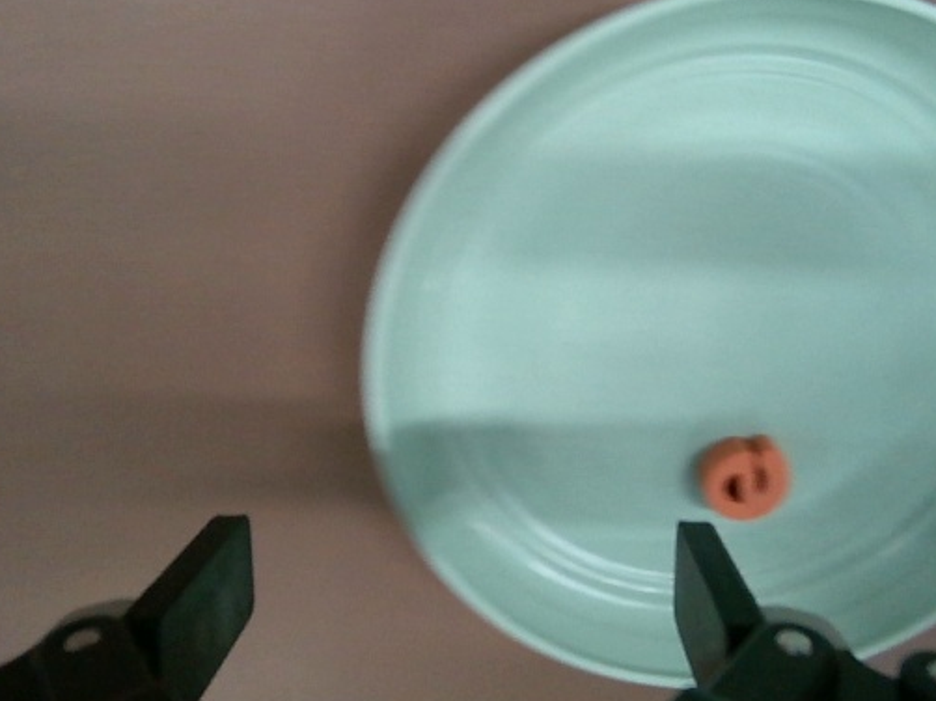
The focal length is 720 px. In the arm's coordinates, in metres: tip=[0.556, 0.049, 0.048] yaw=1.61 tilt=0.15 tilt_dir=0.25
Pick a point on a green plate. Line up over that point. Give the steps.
Green plate: pixel (793, 211)
Where the gripper would land: (472, 444)
Offset right in the picture: about 0.089 m
Offset up in the picture: about 0.065 m
Picture right, in the arm's axes = (cos(yaw), sin(yaw)) = (cos(1.61), sin(1.61)) = (-0.039, 0.999)
Picture up, in the arm's axes = (-sin(yaw), cos(yaw)) = (-0.999, -0.039)
Move = offset right * picture right + offset up * picture up = 0.089 * (-0.039, 0.999) + 0.065 * (-0.999, -0.039) = (-0.068, 0.086) m
New position = tip + move = (0.556, 0.049) + (-0.068, 0.086) = (0.488, 0.135) m
Distance to move = sqrt((-0.068)^2 + 0.086^2) = 0.110 m
Already lined up (within 0.02 m)? 0.110 >= 0.02, so no
